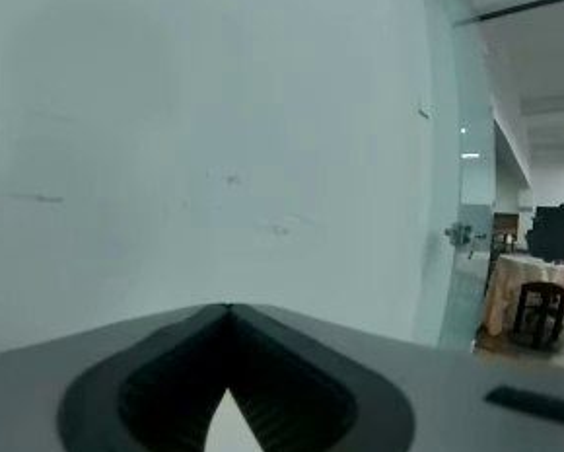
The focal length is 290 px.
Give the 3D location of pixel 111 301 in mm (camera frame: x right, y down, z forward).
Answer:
(-216, 107, 346)

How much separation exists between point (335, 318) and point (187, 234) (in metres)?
0.418

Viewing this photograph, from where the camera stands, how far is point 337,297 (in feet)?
2.192

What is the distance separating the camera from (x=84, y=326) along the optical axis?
0.324 metres

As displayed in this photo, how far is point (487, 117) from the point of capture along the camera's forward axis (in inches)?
51.24

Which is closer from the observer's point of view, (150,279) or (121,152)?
(121,152)

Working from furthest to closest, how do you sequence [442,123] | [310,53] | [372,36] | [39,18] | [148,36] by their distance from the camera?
1. [442,123]
2. [372,36]
3. [310,53]
4. [148,36]
5. [39,18]

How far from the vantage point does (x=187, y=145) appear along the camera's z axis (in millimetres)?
385

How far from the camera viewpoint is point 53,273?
0.954 ft

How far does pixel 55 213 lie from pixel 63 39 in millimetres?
217

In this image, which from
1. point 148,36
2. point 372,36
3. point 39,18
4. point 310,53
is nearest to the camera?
point 39,18

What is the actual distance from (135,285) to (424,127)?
927 millimetres

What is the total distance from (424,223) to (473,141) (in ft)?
1.745

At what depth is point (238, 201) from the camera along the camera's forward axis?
1.503 ft

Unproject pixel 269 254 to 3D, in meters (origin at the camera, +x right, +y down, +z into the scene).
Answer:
(-0.021, 0.049, 0.517)

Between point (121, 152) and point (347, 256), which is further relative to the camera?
point (347, 256)

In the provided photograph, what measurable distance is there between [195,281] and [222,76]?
315 millimetres

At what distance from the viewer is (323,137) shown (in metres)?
0.570

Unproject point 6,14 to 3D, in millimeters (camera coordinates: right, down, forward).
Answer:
(-313, -234, 187)

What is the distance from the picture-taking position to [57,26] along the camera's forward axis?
23.3 cm

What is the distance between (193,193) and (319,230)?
284 millimetres

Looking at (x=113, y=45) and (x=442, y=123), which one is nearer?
(x=113, y=45)

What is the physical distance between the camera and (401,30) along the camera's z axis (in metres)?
0.759
